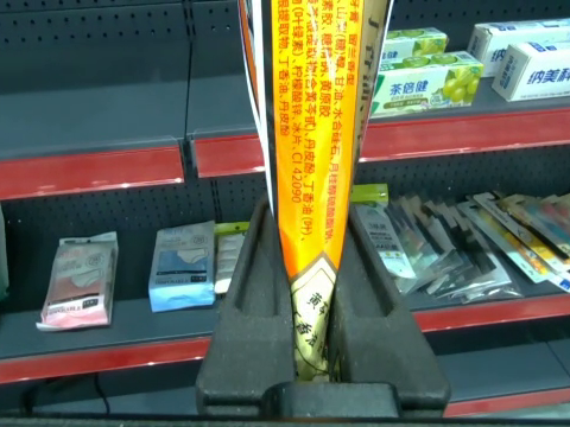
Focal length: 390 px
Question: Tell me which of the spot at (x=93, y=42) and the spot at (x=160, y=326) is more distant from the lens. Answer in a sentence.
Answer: Measured from the camera, the farther of the spot at (x=93, y=42) and the spot at (x=160, y=326) is the spot at (x=160, y=326).

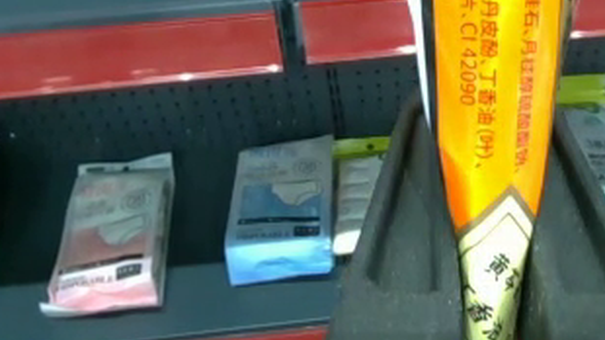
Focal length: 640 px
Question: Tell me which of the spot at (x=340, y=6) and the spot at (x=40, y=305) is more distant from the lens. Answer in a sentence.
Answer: Measured from the camera, the farther of the spot at (x=340, y=6) and the spot at (x=40, y=305) is the spot at (x=40, y=305).

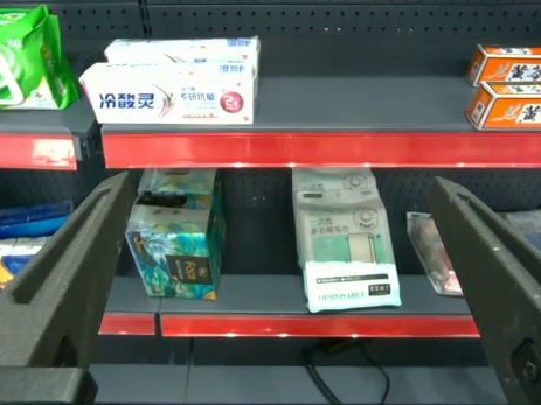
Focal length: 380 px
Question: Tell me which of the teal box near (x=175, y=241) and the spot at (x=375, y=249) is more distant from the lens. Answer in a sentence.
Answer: Measured from the camera, the farther of the teal box near (x=175, y=241) and the spot at (x=375, y=249) is the spot at (x=375, y=249).

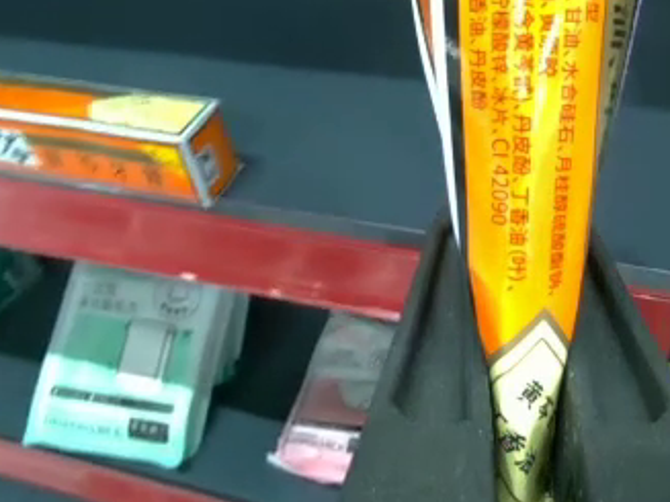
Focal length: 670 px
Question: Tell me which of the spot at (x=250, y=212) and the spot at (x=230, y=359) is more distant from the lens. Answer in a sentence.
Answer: Measured from the camera, the farther of the spot at (x=250, y=212) and the spot at (x=230, y=359) is the spot at (x=230, y=359).

